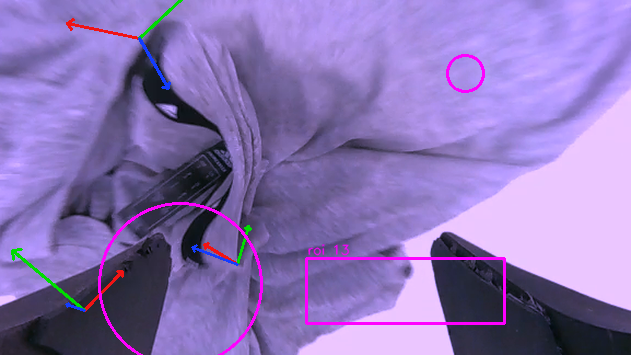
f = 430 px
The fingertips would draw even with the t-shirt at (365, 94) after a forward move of 8.5cm.
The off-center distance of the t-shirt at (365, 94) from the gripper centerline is 3.5cm right.
